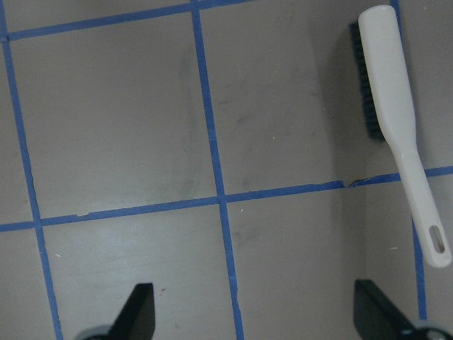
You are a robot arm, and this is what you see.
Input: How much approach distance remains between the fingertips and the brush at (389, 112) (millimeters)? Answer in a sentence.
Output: In the pointing direction, the distance still to close between the jaws and the brush at (389, 112) is 198 millimeters.
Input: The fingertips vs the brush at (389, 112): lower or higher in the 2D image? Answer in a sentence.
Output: In the 2D image, the fingertips appear lower than the brush at (389, 112).
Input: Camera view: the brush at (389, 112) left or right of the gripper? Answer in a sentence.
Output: Measured against the claw, the brush at (389, 112) lies right.
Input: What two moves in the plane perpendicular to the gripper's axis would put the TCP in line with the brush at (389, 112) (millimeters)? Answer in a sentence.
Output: To center the brush at (389, 112) on the tool axis, the gripper moves 160 millimeters to the right and 101 millimeters up.
